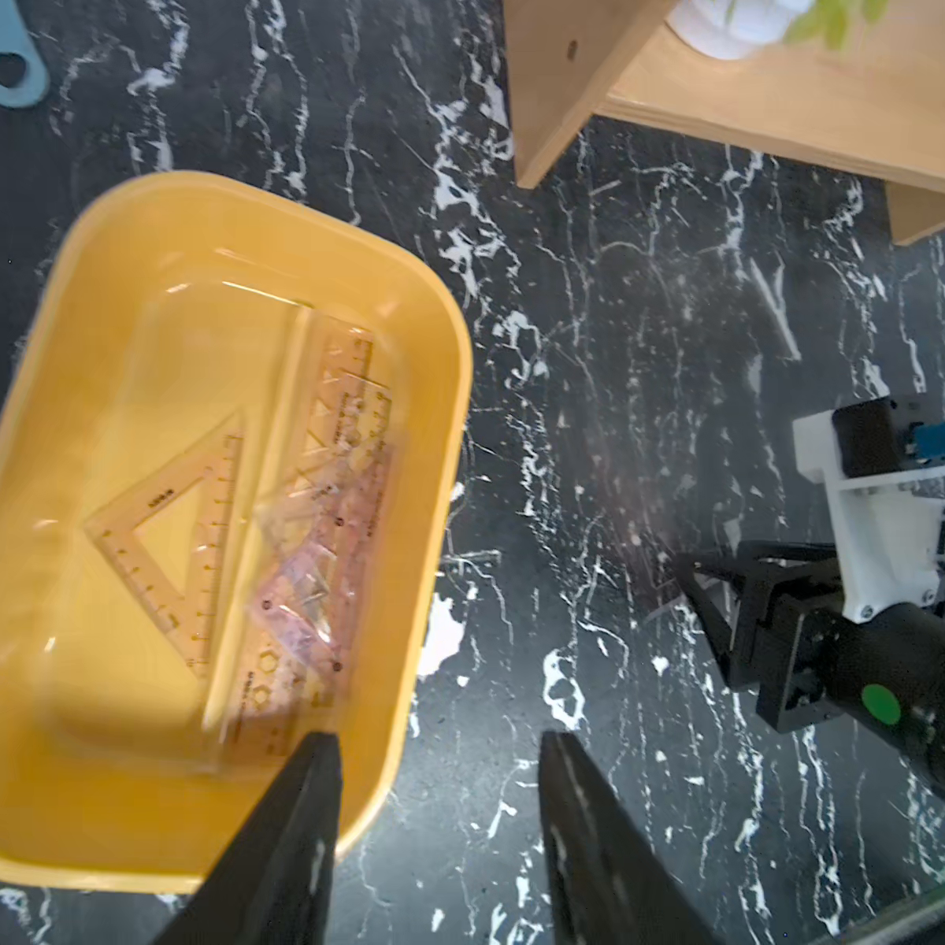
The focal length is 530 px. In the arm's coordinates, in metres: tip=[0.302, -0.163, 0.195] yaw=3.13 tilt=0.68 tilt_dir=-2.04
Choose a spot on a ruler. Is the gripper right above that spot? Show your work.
Ruler: pixel (180, 602)
Going straight down, the gripper lands at: (323, 619)
Offset right in the image ≈ -0.064 m
Offset up in the image ≈ 0.010 m
Image right, in the arm's axes = (cos(yaw), sin(yaw)) = (cos(3.13), sin(3.13)) = (-1.000, 0.012)
Image up, in the arm's axes = (-sin(yaw), cos(yaw)) = (-0.012, -1.000)
Move = offset right × image right + offset up × image up = -0.064 × (-1.000, 0.012) + 0.010 × (-0.012, -1.000) = (0.064, -0.011) m
Target = tip + move = (0.302, -0.163) + (0.064, -0.011) = (0.366, -0.174) m
Distance to move = √(0.064² + (-0.011)²) = 0.065 m
Lined up (within 0.02 m)? 0.065 ≥ 0.02, so no
